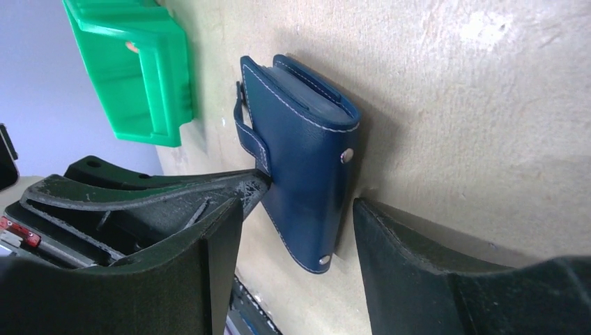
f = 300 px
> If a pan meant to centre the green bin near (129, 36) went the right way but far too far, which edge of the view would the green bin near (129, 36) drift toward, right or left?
right
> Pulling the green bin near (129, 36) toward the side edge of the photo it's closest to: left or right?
left
